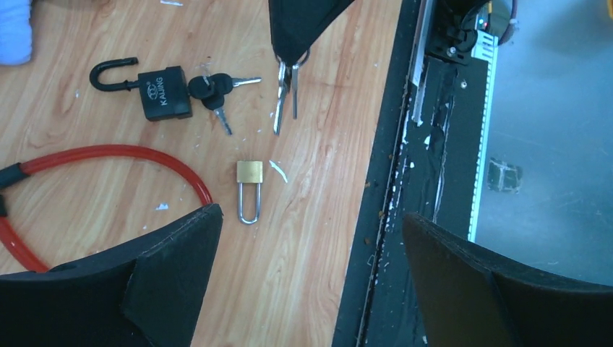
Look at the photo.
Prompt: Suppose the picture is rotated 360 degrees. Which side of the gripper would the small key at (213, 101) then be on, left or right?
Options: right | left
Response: left

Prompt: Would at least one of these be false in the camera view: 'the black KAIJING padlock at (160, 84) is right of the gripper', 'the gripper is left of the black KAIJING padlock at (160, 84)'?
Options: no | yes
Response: yes

